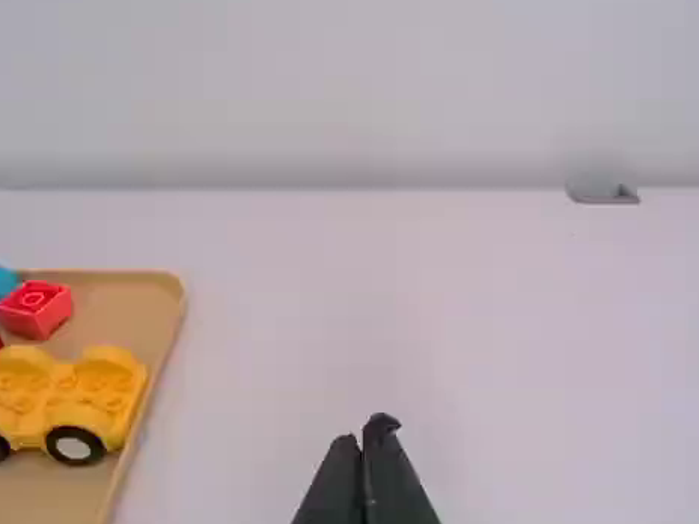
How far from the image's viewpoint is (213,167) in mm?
580

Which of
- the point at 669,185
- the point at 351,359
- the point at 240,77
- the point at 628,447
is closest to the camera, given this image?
the point at 628,447

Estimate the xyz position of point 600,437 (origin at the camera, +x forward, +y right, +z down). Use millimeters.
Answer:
(326, 140, 98)

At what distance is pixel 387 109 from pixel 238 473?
36.3 cm

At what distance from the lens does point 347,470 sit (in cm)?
7.7

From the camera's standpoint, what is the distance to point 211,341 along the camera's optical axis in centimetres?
39.0

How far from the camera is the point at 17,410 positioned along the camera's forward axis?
0.998ft

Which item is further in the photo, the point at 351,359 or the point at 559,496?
the point at 351,359

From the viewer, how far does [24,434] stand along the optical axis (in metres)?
0.298

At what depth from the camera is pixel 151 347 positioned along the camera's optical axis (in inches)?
14.94

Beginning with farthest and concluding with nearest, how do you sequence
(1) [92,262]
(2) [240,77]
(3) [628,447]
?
(2) [240,77], (1) [92,262], (3) [628,447]

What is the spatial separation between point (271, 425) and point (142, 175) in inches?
13.60

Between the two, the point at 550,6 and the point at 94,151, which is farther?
the point at 94,151

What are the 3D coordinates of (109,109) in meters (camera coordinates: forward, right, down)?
(0.543, -0.222, -0.142)

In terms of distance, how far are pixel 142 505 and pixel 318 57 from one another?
386 mm

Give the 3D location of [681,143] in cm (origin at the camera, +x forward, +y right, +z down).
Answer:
(57.6, 33.3, -11.9)

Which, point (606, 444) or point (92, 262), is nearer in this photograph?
point (606, 444)

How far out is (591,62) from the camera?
0.528 metres

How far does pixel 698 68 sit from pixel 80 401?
0.574m

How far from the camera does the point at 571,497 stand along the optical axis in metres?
0.295

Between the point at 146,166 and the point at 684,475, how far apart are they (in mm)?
507

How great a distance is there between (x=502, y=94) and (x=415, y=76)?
0.085 m

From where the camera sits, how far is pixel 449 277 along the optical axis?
44.9 centimetres
